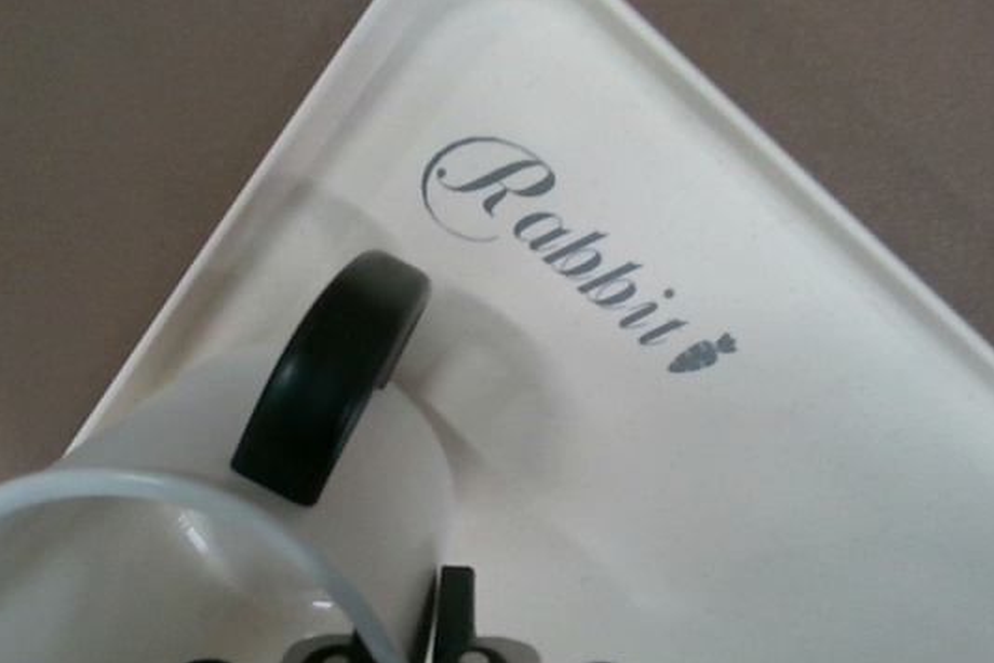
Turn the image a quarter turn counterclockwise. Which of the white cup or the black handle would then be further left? the black handle
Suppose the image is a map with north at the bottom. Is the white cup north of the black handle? yes
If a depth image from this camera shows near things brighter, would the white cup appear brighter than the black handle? no
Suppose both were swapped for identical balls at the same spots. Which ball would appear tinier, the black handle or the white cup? the white cup
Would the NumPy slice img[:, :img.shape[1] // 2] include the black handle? yes
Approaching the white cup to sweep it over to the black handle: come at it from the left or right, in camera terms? left
